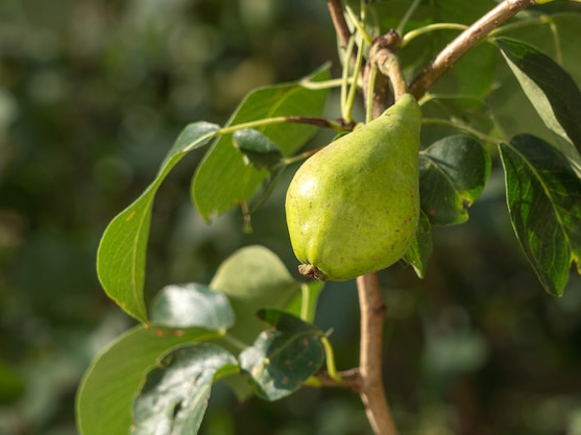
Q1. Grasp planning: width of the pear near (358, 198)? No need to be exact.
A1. 47 millimeters

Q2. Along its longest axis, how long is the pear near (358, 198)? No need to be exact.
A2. 74 millimeters

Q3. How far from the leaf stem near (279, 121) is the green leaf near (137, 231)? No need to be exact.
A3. 78 millimeters

